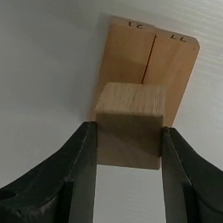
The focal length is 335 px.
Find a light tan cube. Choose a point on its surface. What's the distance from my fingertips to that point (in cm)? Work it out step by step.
Where the fingertips would meet: at (127, 131), depth ≈ 14.9 cm
Light tan cube: at (129, 125), depth ≈ 14.0 cm
Ahead = object depth - fingertip depth = 14.0 - 14.9 = -0.9 cm
Right of the fingertips ≈ 0.1 cm
Down from the fingertips ≈ -0.4 cm
Straight-line distance = √(ahead² + right² + down²) = √((-0.9)² + 0.1² + (-0.4)²) = 1.0 cm
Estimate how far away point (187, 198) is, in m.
0.07
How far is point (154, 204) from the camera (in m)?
0.24
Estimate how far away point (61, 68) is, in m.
0.20
